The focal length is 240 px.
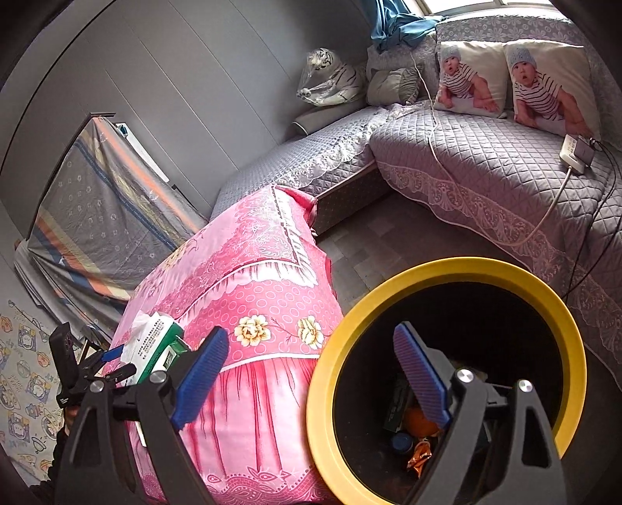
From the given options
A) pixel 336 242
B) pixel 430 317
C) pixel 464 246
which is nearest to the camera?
pixel 430 317

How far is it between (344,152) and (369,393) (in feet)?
3.438

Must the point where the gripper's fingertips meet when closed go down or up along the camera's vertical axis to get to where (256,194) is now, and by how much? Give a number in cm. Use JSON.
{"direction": "up", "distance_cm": 24.3}

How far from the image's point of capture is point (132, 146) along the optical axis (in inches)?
47.83

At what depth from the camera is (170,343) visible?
316 millimetres

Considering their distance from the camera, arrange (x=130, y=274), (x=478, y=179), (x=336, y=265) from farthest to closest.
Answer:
(x=130, y=274)
(x=336, y=265)
(x=478, y=179)

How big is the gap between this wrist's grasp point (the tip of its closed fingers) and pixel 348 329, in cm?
12.8

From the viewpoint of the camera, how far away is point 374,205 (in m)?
1.296

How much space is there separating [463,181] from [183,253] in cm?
85.1

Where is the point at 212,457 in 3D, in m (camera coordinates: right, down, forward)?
(-0.103, 0.201, 0.171)

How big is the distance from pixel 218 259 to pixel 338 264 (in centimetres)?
75.2

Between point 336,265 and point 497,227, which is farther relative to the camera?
point 336,265

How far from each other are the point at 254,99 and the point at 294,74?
1.297 ft

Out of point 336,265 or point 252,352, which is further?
point 336,265

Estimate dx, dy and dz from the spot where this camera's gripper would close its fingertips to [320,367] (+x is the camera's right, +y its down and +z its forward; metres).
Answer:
(0.009, 0.069, 0.099)

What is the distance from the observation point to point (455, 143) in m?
0.558

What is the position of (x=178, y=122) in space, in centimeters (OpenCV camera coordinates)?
(-108.1, -116.1, 147.1)

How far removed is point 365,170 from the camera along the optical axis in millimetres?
1101

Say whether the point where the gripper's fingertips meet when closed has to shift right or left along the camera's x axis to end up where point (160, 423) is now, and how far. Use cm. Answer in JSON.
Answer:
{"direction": "left", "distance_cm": 4.6}

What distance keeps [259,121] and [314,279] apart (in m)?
1.780

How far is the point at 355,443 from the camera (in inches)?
7.90

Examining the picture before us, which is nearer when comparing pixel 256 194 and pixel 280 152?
pixel 256 194

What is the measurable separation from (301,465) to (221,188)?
188.3 centimetres

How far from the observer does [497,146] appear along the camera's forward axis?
0.452 meters

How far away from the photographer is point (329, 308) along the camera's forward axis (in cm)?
39.6

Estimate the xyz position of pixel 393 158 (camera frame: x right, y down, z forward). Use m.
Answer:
(0.335, -0.435, 0.870)

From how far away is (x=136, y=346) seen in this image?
0.296m
